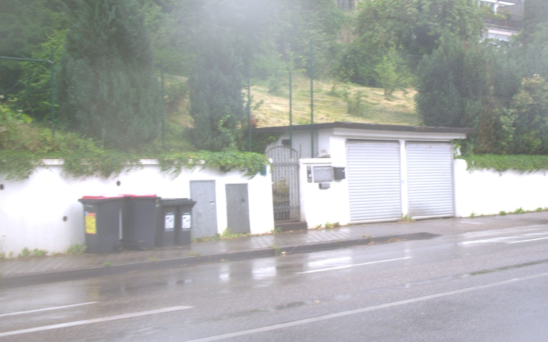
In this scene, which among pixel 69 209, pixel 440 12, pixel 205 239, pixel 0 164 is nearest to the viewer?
pixel 0 164

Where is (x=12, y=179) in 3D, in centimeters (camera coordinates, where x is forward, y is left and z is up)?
(1740, 448, -15)

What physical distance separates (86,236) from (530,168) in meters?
17.3

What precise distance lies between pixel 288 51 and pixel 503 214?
19.2 m

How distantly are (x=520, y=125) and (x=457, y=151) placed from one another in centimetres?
334

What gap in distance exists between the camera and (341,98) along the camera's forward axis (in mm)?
39848

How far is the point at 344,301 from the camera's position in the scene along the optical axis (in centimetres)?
1048

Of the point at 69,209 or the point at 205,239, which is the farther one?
the point at 205,239

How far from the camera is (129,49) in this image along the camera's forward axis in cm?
2016

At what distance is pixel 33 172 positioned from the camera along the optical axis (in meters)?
17.7

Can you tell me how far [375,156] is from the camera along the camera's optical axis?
26.0 metres

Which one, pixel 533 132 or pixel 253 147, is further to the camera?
pixel 533 132

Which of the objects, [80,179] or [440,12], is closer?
[80,179]

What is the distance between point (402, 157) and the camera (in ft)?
88.4

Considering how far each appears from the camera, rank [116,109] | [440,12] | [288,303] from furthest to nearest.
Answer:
1. [440,12]
2. [116,109]
3. [288,303]

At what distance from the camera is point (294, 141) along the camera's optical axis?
84.6ft

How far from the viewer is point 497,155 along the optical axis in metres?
30.3

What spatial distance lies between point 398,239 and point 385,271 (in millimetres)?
8113

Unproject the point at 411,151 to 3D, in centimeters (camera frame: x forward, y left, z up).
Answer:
(2730, -369, 53)

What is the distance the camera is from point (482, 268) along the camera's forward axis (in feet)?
44.6

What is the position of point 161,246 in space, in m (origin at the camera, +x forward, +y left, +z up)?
(19.02, 2.10, -1.40)

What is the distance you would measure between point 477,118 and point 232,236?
11126 millimetres

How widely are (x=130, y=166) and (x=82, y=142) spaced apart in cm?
100
